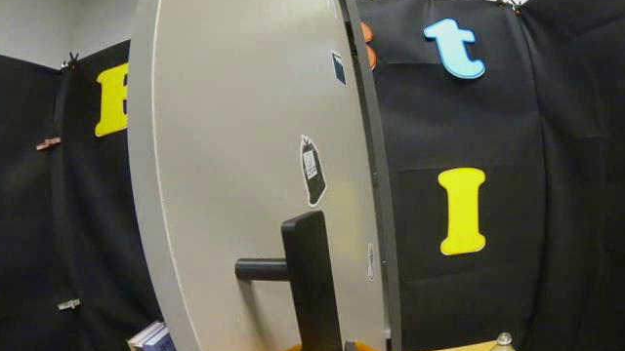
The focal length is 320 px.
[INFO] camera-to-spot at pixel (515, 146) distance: 84 centimeters
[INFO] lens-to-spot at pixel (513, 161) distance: 84 centimeters
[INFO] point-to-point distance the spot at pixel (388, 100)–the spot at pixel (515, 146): 42 centimeters
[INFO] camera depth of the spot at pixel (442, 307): 84 centimeters
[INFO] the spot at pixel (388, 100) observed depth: 88 centimeters
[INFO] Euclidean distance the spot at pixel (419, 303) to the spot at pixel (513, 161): 58 centimeters
